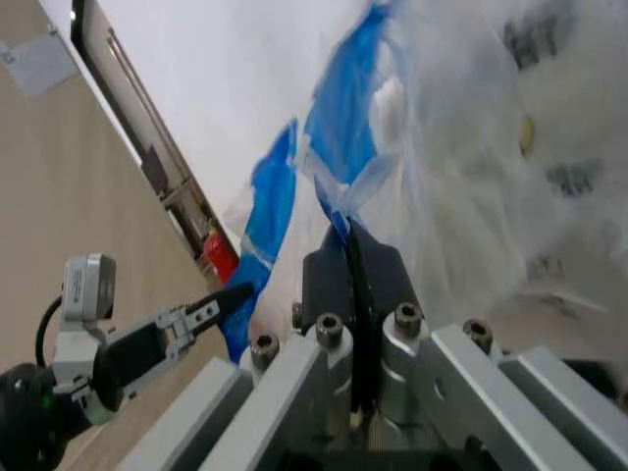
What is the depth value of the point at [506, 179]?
Approx. 39.9 cm
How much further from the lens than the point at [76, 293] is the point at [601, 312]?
Approx. 18.8 cm
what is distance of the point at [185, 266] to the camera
Approx. 213.0 cm
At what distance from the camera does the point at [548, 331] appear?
Approx. 49.6 cm
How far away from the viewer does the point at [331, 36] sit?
Approx. 51.0 cm
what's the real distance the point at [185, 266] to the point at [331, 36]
Approx. 187.2 cm
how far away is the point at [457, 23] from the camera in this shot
Approx. 36.6 cm
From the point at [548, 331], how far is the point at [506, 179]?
Approx. 22.9 cm
